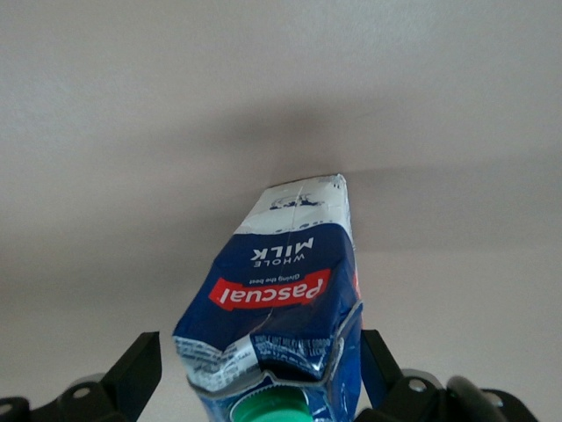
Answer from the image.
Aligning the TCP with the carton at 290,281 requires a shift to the right.
